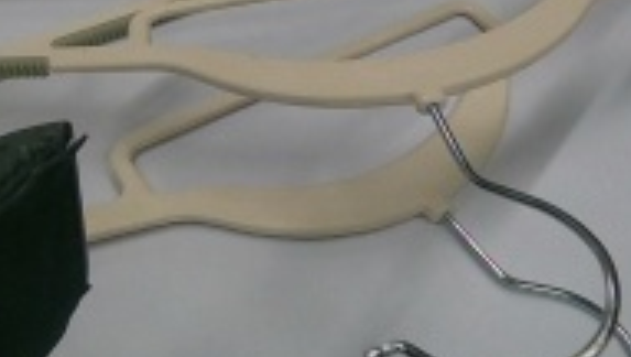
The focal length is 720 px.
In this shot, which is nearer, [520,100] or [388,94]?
[388,94]

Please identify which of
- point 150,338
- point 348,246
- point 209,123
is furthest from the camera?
point 209,123

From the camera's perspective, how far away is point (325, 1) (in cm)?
27.5

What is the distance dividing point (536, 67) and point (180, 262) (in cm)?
14.7

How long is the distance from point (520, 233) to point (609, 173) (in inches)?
1.67

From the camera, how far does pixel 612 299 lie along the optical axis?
0.673ft

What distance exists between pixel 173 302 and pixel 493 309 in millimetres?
87

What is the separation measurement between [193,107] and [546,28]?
0.375 ft

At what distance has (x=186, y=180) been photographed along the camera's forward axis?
21.9 cm

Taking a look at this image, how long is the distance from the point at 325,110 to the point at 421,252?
0.06 meters

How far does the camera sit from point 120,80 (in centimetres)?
24.1

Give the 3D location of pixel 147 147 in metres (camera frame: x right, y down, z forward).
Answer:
(-0.053, -0.010, 0.225)

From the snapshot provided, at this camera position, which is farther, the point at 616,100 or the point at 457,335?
the point at 616,100

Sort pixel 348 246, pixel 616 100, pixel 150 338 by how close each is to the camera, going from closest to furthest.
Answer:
pixel 150 338 → pixel 348 246 → pixel 616 100

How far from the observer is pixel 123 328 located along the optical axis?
18.9 centimetres

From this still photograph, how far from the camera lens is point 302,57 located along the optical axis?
0.25 m

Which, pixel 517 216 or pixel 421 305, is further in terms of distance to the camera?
pixel 517 216

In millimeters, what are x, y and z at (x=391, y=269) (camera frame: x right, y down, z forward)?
(22, 25, 206)

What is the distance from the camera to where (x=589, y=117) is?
0.25 metres

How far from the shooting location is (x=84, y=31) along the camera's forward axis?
249 millimetres

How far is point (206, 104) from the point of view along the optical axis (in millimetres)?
237

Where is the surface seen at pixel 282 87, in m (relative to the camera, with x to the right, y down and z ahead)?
(-0.009, -0.025, 0.198)
